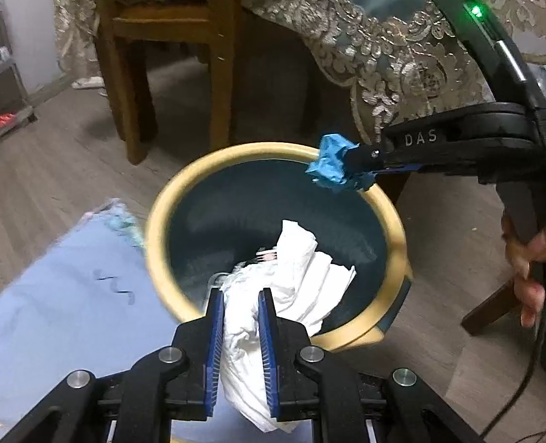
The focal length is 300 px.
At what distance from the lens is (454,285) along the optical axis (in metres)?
0.560

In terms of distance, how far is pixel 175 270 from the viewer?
270mm

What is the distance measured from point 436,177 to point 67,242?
900mm

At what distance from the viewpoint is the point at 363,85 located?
12.77 inches

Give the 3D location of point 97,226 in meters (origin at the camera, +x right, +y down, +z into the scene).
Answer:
(-0.205, 0.005, 0.306)

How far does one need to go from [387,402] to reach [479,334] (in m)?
0.615

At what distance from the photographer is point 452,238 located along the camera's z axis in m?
0.645

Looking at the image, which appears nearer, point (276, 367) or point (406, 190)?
point (276, 367)

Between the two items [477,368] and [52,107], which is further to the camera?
[52,107]

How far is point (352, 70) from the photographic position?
0.325m

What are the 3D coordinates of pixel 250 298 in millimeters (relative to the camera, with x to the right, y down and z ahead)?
(-9, 32, 120)

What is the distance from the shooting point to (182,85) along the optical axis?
3.506 ft

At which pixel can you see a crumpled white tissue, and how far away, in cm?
(294, 279), 13.0 cm

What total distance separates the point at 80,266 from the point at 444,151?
0.321m

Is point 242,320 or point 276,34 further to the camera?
point 276,34

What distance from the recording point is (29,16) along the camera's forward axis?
735 millimetres

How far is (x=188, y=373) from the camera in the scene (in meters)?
0.072

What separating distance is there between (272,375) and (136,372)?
3.7 centimetres
